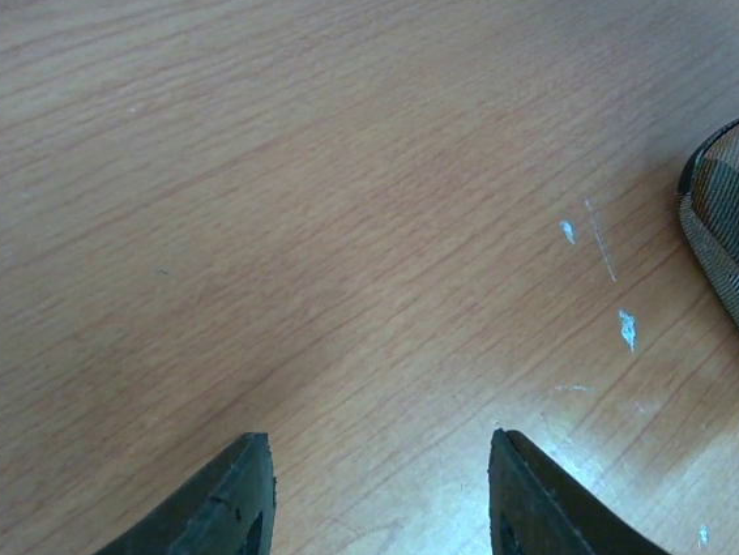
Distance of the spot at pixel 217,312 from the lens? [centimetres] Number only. 12.8
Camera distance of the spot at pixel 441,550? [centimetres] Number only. 13.7
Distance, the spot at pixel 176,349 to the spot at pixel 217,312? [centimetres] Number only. 1.3
